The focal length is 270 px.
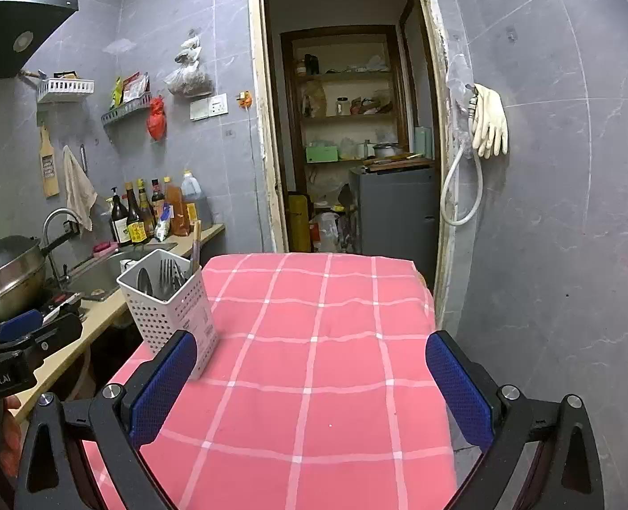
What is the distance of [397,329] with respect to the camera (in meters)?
0.419

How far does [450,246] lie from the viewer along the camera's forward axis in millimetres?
1041

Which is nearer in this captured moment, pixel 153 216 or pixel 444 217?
pixel 444 217

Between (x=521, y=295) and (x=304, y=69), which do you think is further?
(x=304, y=69)

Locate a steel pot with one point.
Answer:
[4, 283]

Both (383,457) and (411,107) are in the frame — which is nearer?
(383,457)

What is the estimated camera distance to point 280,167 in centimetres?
109.4

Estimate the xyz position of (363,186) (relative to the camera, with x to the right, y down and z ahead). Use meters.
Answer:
(0.252, -0.348, 1.349)

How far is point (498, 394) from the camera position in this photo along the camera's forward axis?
0.063 meters

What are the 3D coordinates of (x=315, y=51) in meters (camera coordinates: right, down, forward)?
(0.026, -1.737, 1.865)

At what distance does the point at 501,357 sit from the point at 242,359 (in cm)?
85.3

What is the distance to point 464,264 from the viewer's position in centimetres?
105.4

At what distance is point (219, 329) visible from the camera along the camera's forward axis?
1.478ft

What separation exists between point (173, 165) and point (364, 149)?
151.5cm

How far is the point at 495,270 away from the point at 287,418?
87.3 centimetres

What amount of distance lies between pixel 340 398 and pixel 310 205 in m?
1.853

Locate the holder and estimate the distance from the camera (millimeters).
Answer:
(169, 305), 293 millimeters

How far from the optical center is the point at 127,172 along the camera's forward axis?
1.067m

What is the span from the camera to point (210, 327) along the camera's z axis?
402mm
